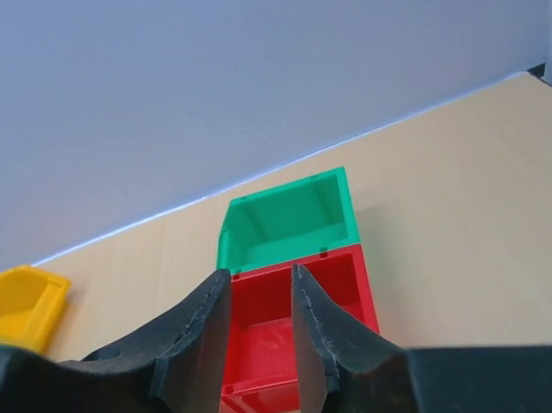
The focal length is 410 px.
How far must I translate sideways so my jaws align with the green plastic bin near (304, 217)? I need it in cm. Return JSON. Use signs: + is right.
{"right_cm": 4.2}

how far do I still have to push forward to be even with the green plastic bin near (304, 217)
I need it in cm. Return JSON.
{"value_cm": 24.7}

